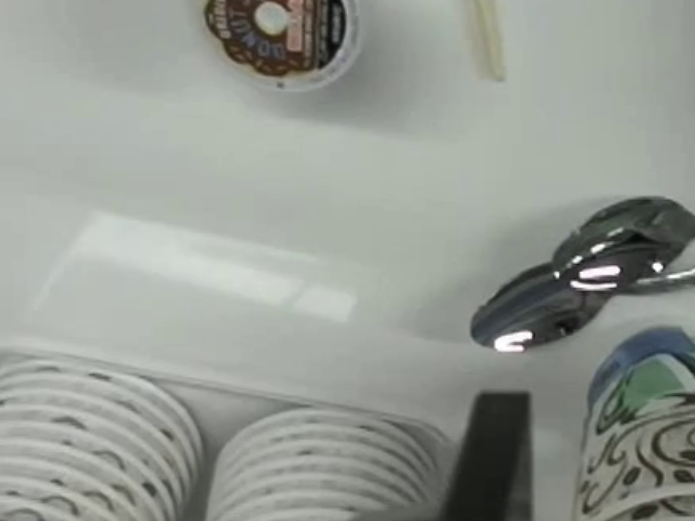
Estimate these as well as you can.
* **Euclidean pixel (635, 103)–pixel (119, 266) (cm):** 20.2
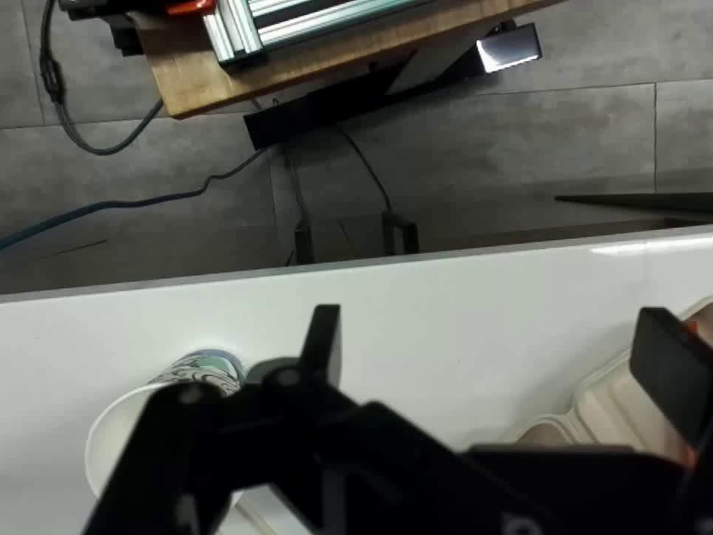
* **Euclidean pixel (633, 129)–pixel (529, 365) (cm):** 118.7
